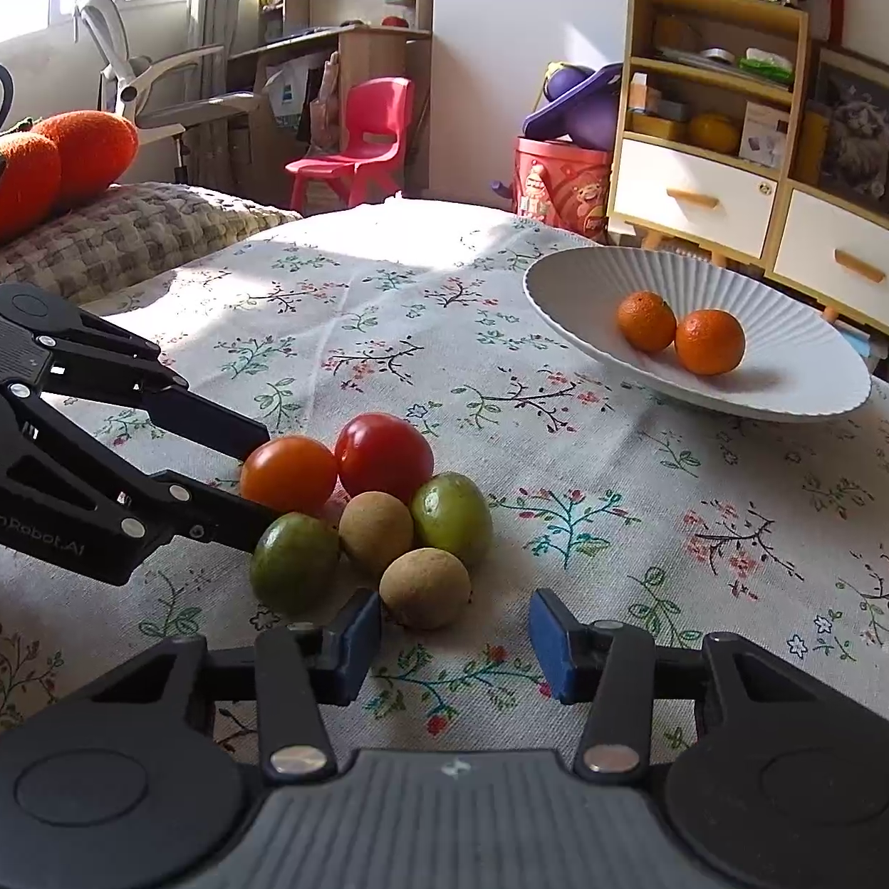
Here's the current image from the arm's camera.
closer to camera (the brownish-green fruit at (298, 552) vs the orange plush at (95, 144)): the brownish-green fruit
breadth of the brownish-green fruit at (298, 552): 26 millimetres
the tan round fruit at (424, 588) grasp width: 25 millimetres
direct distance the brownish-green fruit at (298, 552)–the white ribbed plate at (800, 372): 283 millimetres
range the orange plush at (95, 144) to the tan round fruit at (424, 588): 551 millimetres
